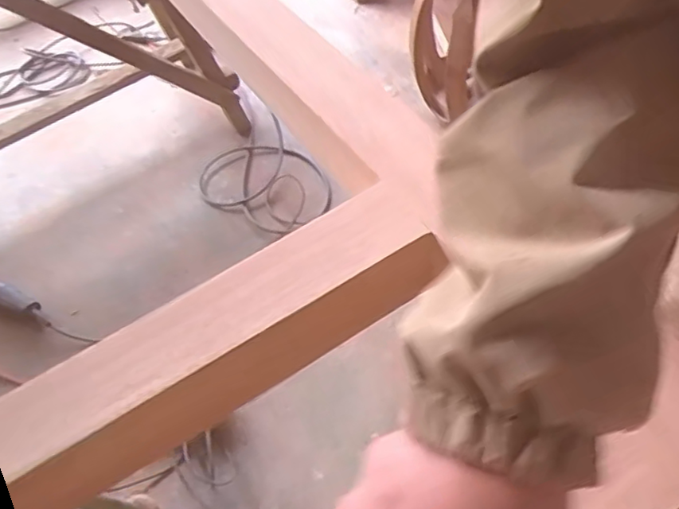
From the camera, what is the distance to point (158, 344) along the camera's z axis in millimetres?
461

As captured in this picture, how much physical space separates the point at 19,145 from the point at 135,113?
0.287 m

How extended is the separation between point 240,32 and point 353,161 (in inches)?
7.54

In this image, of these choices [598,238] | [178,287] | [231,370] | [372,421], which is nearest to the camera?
[598,238]

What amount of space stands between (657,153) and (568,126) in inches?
1.23

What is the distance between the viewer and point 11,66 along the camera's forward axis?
5.940 feet

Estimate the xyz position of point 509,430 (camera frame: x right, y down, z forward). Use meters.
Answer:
(0.062, 0.064, 0.219)

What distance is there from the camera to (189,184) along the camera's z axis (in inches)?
55.90

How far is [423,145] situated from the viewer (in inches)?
21.63

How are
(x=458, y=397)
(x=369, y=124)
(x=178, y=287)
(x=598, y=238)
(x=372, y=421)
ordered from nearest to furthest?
(x=598, y=238) < (x=458, y=397) < (x=369, y=124) < (x=372, y=421) < (x=178, y=287)

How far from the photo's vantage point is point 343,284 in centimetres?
47.7

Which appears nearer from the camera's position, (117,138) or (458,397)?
(458,397)

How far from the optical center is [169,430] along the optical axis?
475 mm

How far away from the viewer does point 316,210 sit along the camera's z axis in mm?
1338

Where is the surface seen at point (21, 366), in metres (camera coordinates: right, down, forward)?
(-0.610, 0.214, 1.123)

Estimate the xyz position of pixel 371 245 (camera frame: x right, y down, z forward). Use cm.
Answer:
(2.6, -0.8, 49.2)

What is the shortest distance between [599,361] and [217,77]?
1347mm

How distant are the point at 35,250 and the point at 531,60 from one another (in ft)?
4.388

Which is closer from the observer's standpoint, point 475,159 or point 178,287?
point 475,159

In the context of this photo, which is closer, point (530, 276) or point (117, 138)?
point (530, 276)

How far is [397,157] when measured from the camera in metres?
0.543

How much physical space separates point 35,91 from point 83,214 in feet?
1.825

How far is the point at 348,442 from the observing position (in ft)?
3.436
